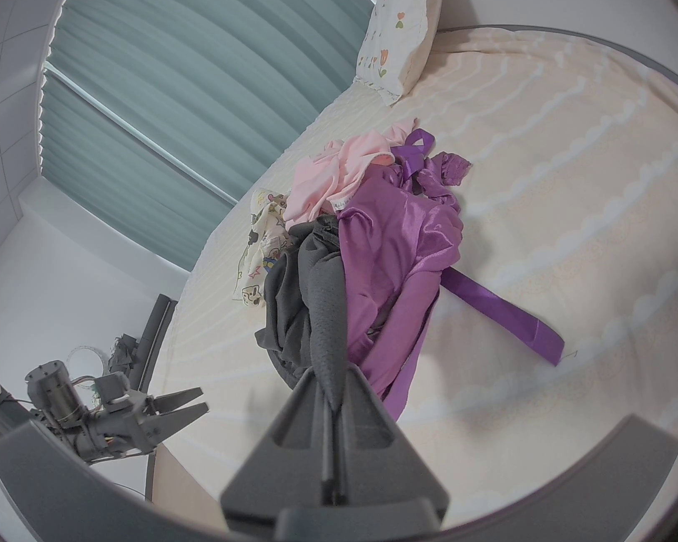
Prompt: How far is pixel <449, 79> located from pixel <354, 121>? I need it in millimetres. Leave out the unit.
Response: 304

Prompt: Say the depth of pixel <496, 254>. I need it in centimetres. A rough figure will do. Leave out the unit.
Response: 16

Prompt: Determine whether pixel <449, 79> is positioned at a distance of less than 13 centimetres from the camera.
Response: No.

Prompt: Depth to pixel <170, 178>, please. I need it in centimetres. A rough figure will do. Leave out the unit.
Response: 151

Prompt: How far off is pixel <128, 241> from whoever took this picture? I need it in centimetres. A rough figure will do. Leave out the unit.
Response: 201

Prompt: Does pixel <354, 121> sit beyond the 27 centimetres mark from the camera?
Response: Yes.

